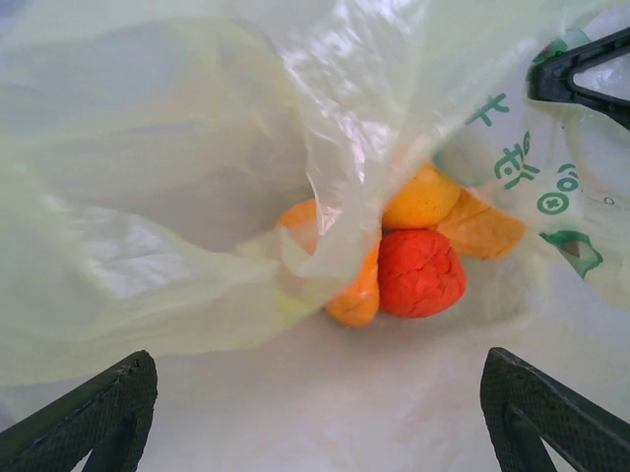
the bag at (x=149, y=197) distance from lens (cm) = 23.7
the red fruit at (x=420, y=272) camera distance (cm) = 23.7
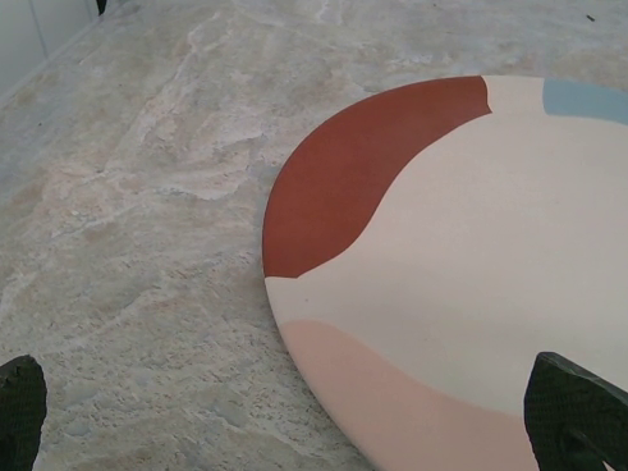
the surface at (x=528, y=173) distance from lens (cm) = 23.7
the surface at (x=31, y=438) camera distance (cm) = 9.0
